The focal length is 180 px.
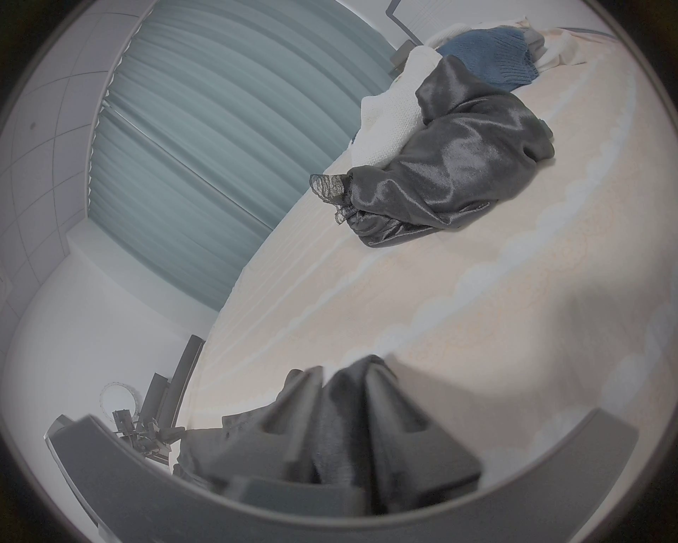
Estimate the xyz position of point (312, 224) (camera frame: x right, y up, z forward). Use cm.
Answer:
(-6.0, 10.9, 41.1)

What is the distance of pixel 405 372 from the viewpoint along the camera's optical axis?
85mm

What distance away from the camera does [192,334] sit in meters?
1.86

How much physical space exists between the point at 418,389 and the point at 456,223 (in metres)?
0.10

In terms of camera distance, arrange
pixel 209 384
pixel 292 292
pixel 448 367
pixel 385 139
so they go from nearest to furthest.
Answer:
1. pixel 448 367
2. pixel 385 139
3. pixel 292 292
4. pixel 209 384

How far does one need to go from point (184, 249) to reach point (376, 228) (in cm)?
222.4

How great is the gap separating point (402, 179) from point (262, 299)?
377mm

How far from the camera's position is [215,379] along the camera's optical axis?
372mm

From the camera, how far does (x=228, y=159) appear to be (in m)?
1.14

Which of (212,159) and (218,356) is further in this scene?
(212,159)

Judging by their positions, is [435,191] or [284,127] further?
[284,127]

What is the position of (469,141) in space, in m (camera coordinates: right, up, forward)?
(0.079, 0.079, 0.081)

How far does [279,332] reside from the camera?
0.23 meters

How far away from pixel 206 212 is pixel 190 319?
143.4cm

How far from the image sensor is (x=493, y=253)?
80 mm

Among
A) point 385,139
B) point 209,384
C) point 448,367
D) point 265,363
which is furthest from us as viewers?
point 209,384

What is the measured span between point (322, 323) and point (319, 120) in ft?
4.64

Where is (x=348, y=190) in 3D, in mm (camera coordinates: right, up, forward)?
(10, 83, 176)

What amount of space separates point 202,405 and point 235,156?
1.52 m

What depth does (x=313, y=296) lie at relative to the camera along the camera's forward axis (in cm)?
20.8

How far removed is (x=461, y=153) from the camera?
3.41 inches

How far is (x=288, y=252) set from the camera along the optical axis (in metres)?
0.44
